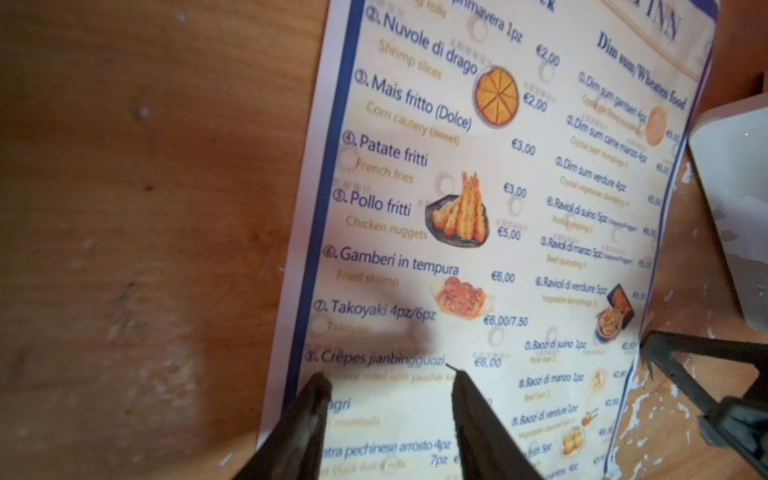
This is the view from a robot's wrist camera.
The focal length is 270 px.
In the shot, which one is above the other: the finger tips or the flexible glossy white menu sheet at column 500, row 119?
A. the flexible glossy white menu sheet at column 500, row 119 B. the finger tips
A
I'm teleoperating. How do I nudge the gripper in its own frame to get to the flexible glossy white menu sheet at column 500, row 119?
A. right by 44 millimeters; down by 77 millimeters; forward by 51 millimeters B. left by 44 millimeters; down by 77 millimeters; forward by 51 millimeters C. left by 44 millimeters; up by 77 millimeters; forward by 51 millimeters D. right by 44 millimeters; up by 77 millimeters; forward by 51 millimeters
D
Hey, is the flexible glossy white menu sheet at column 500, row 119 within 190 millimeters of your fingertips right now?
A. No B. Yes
B
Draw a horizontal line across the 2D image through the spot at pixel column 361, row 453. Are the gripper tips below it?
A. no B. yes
A
